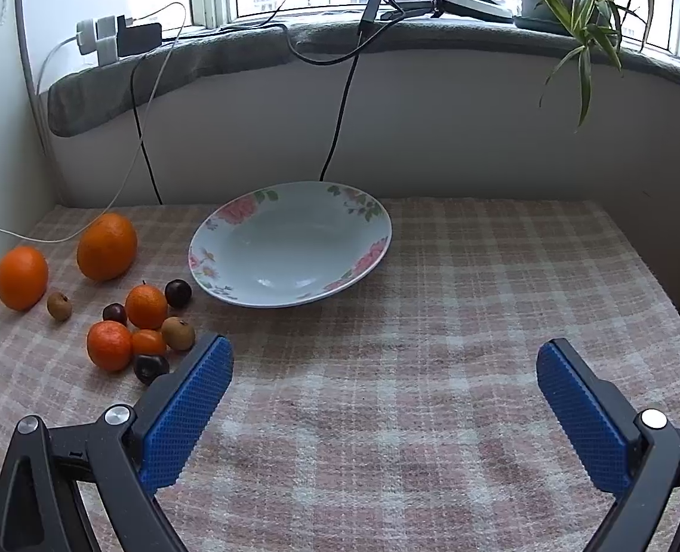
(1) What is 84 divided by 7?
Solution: 84 divided by 7 is 12.
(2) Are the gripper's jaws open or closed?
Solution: Wide open
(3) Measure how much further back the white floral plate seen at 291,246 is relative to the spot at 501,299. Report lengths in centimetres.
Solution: Around 7.0 cm deeper.
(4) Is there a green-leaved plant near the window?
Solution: Yes, at the top right
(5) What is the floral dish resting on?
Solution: The floral dish is resting on a plaid cloth.
